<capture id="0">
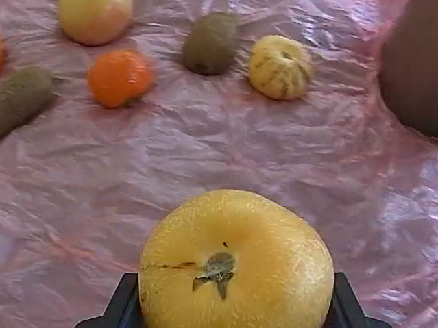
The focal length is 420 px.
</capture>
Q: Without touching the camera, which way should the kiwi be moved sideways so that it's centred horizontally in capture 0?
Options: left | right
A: right
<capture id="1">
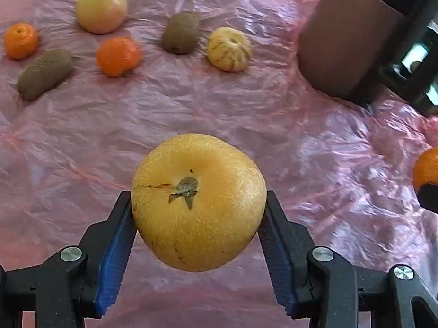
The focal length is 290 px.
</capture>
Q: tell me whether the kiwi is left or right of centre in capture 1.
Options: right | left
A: left
